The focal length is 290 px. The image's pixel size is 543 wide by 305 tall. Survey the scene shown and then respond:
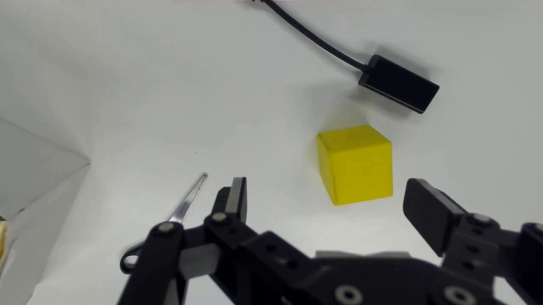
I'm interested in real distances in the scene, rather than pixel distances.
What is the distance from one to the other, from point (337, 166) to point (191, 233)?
0.146 m

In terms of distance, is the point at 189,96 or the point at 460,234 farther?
the point at 189,96

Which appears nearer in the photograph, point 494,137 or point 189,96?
point 189,96

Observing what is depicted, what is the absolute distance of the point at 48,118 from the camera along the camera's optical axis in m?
0.258

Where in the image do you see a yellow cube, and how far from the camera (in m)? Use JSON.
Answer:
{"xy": [360, 171], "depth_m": 0.232}

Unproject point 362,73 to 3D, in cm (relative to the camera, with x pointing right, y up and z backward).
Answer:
(8.3, 6.9, -25.3)

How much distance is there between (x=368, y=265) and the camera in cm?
8.5

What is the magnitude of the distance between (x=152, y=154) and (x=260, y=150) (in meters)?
0.102

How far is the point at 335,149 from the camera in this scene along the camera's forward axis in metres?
0.231

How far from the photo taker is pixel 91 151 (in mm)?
270

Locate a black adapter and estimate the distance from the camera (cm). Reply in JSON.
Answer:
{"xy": [398, 84], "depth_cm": 24.3}

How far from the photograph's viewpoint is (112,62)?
243 mm

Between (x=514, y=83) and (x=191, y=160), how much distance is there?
0.991 feet

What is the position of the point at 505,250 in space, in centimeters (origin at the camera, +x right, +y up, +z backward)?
(8.6, -3.5, -10.5)

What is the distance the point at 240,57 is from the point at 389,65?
12.3 cm

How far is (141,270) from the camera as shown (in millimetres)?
85

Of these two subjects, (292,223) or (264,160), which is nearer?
(264,160)

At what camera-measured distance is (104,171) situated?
0.912 ft

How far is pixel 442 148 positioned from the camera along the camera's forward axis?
0.919ft
